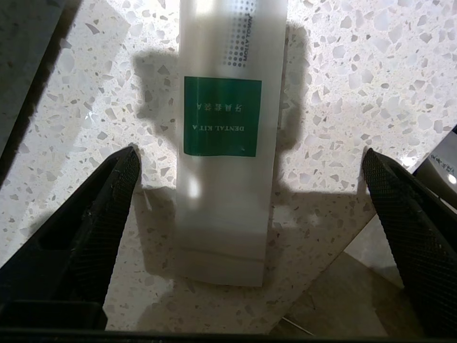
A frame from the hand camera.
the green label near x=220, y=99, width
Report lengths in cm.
Close to 2.7 cm.
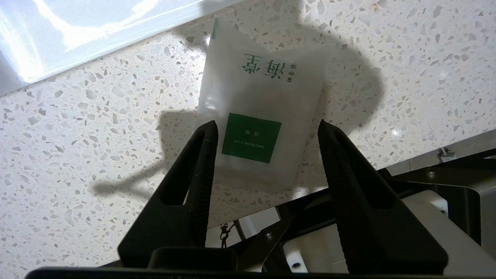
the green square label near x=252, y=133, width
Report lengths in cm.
Close to 2.9 cm.
